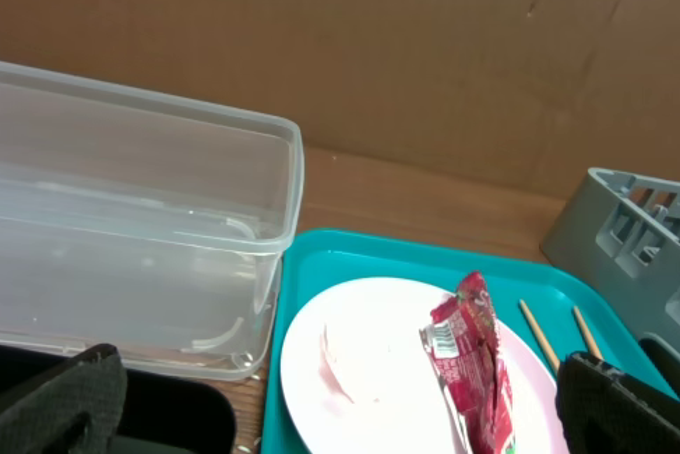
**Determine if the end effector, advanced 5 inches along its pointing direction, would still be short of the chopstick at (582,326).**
yes

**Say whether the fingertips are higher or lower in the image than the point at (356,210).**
lower

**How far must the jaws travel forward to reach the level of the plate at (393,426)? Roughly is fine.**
approximately 11 centimeters

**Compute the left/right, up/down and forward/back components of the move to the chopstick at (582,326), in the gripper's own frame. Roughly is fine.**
right 21 centimeters, down 19 centimeters, forward 24 centimeters

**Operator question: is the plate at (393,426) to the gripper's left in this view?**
no

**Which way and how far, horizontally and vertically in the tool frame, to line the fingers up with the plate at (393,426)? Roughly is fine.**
right 3 centimeters, down 16 centimeters

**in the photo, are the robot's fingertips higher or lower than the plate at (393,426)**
higher

